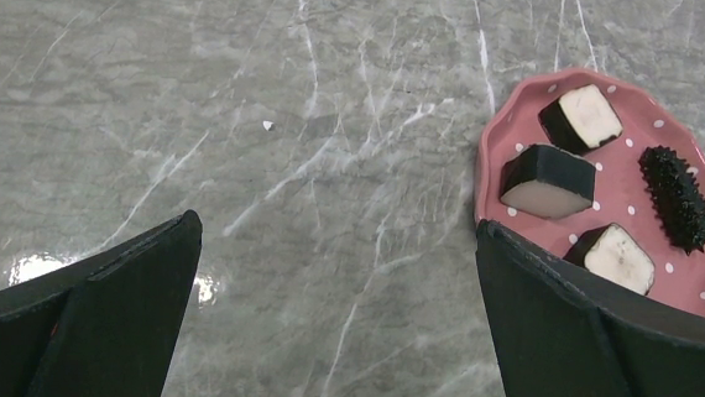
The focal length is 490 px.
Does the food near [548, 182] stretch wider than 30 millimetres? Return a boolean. True
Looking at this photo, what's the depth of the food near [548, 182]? 259 millimetres
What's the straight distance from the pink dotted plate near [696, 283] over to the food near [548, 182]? 151 millimetres
